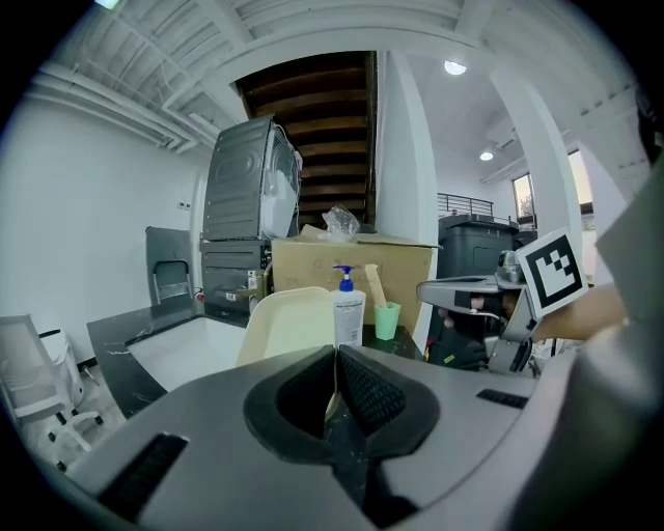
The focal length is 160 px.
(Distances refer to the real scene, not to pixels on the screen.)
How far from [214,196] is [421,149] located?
4.025 ft

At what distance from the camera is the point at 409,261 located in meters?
0.432

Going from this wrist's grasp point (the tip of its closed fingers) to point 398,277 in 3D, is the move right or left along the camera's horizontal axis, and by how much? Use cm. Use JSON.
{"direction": "right", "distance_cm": 18.6}

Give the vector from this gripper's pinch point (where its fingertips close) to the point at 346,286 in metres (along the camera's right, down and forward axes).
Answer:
(0.018, -0.010, 0.225)

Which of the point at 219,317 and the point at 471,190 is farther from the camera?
the point at 471,190

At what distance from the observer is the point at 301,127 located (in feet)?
4.237

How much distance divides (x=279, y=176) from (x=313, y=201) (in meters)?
1.292

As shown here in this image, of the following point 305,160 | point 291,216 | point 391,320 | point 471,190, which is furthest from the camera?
point 471,190

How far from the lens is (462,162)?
3.665 metres

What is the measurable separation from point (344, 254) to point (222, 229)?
0.835 metres

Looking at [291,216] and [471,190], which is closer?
[291,216]

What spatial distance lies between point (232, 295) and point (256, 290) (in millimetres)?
104

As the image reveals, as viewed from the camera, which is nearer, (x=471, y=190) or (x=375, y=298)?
(x=375, y=298)

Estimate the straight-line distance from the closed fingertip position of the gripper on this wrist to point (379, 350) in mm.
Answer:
296

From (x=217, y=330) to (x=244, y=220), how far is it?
0.611 metres

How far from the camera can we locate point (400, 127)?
730mm

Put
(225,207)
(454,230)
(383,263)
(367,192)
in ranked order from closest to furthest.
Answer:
1. (383,263)
2. (454,230)
3. (225,207)
4. (367,192)

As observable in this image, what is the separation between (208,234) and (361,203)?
1835 mm

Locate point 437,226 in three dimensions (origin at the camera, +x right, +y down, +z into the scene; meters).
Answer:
(0.463, -0.181, 0.619)

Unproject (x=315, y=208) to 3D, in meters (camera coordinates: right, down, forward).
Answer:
(-0.258, -0.830, 2.155)

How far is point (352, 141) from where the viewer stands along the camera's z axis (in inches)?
55.89

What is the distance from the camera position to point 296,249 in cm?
48.4

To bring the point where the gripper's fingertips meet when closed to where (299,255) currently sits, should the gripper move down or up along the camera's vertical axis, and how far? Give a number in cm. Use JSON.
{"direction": "up", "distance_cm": 8.9}

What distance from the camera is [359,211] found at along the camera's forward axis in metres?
2.160

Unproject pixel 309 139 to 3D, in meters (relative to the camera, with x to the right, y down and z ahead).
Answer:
(-0.265, -1.396, 1.427)

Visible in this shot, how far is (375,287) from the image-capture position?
0.391 m

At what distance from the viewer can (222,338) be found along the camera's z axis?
1.468 ft
